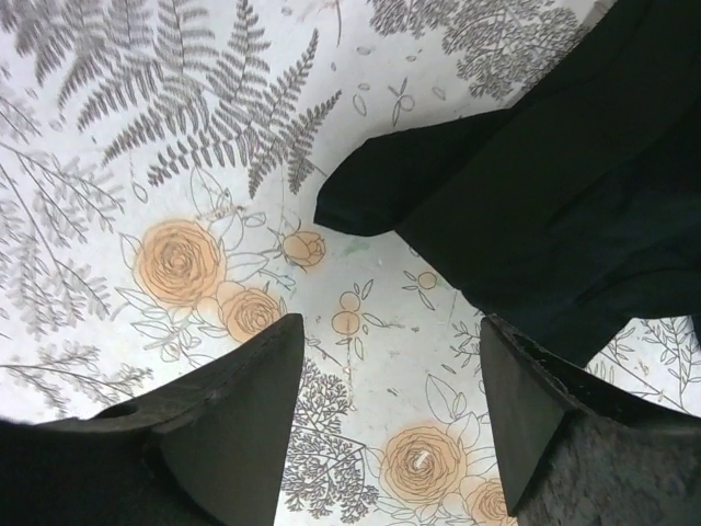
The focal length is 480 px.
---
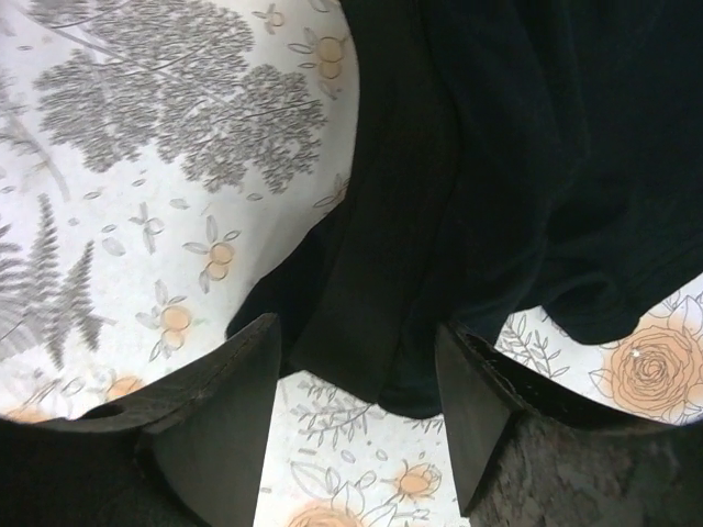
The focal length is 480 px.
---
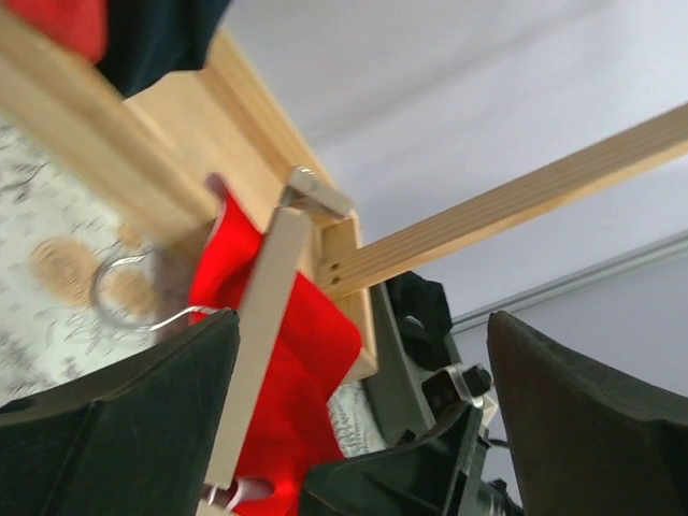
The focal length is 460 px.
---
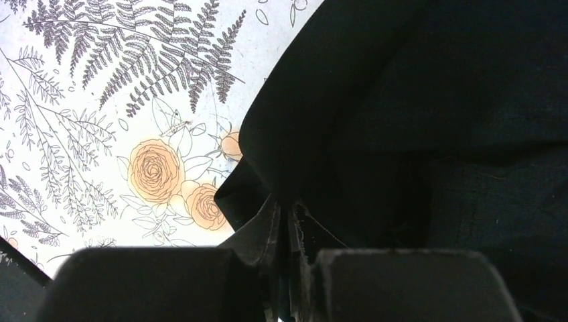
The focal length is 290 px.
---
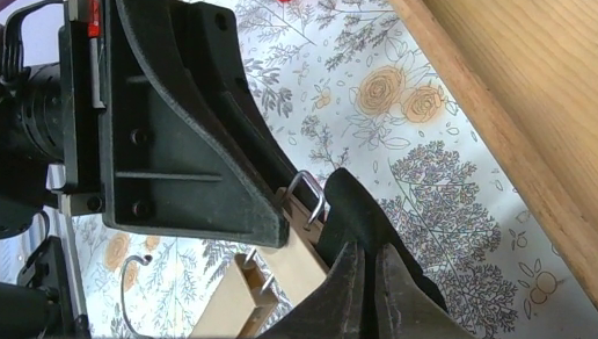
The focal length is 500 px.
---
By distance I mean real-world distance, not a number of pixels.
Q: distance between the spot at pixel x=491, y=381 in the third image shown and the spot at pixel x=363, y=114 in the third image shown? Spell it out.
Forty-one centimetres
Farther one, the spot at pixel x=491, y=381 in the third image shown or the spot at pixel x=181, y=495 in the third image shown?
The spot at pixel x=491, y=381 in the third image shown
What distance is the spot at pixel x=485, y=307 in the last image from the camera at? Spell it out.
Twenty-four centimetres
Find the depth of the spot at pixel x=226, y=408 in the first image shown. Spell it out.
Eight centimetres
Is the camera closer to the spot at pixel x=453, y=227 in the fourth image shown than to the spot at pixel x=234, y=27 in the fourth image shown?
Yes
